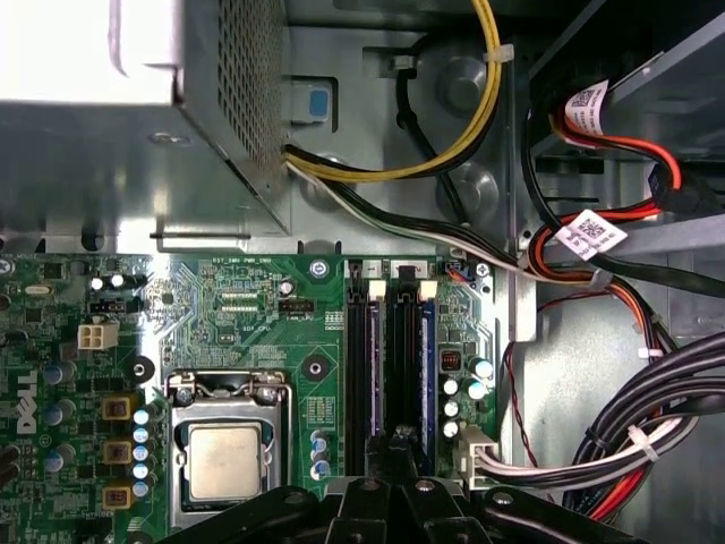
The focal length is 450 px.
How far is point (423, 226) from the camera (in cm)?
19.9
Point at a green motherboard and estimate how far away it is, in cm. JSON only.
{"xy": [125, 348], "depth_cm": 19.2}
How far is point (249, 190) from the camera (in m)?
0.108
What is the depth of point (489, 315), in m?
0.203
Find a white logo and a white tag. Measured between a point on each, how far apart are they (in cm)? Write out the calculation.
White logo: at (26, 405), depth ≈ 18.9 cm
White tag: at (582, 110), depth ≈ 14.8 cm
Gap in the image plane ≈ 24.2 cm
Depth gap = 18.9 - 14.8 = 4.1 cm
Distance = sqrt(gap in the image plane^2 + depth gap^2) = sqrt(24.2^2 + 4.1^2) = 24.5 cm
